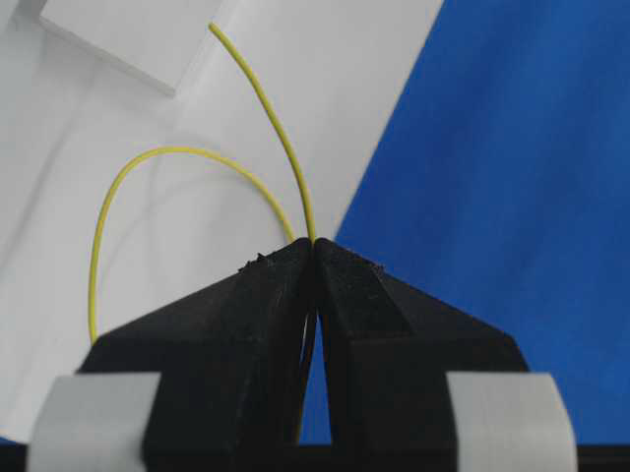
Prompt: In this picture, how far from the camera is the surface at (547,39)?
(A) 658 millimeters
(B) 320 millimeters
Response: B

Prompt: closest to cam between the surface at (458,352) and the surface at (532,95)?
(A) the surface at (458,352)
(B) the surface at (532,95)
Response: A

Prompt: Determine the distance from the surface at (87,457) to the surface at (161,445).
Response: 8 millimeters.

